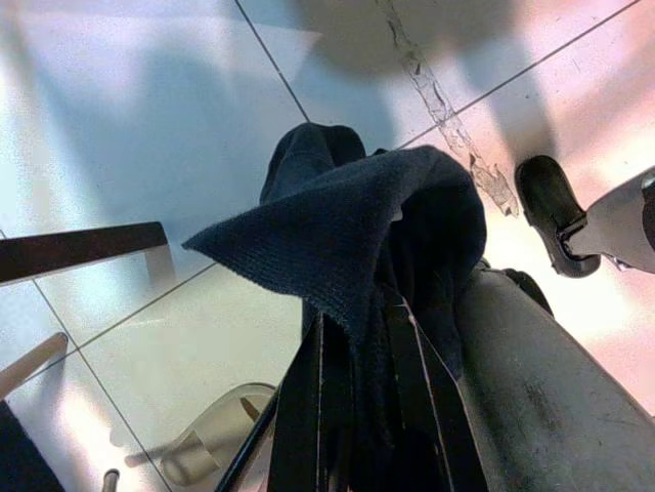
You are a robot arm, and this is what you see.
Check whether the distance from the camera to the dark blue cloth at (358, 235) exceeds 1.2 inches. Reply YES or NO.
YES
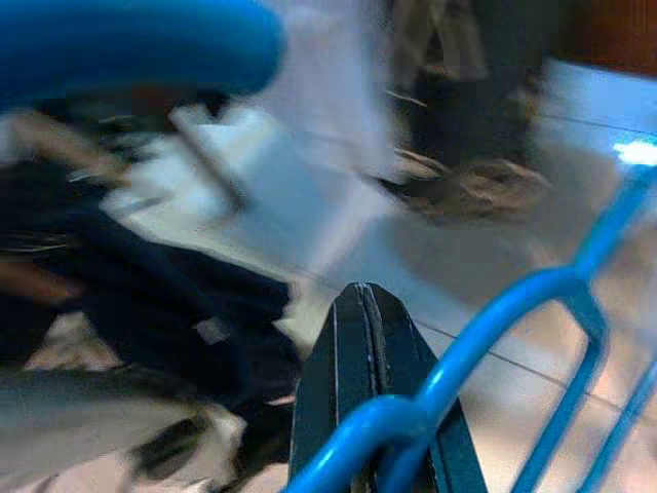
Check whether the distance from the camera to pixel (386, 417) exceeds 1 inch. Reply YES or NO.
YES
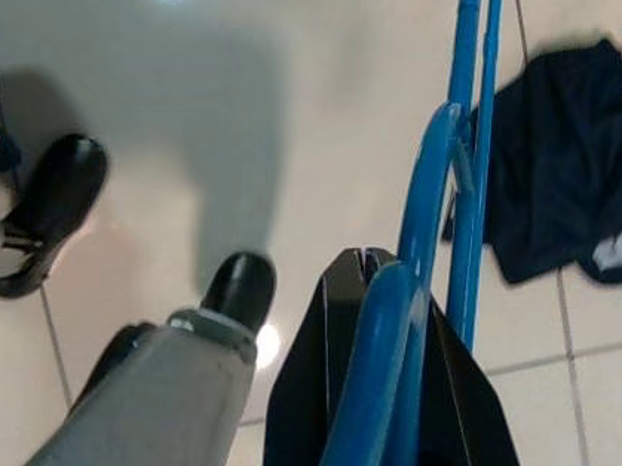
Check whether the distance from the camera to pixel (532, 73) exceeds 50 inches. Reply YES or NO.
NO
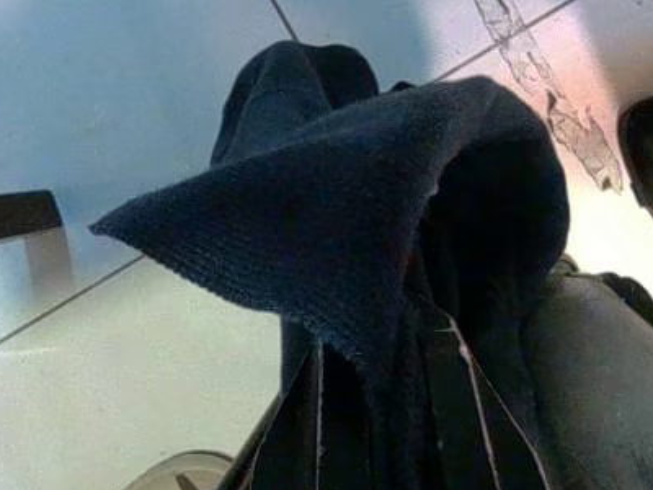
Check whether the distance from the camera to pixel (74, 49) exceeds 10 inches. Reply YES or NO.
YES
